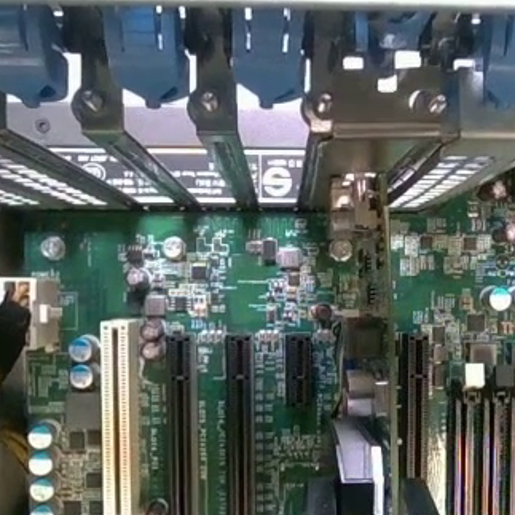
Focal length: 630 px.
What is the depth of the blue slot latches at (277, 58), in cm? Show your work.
True size: about 1.2 cm
Opposite edges: (233, 58), (305, 58)
Size in pixels = 305 - 233 = 72 px
Depth = focal length * true size / size in pixels = 630 * 1.2 / 72 = 10.5 cm
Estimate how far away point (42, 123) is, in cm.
11.7
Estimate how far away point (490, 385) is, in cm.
21.3
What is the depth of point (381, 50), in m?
0.110
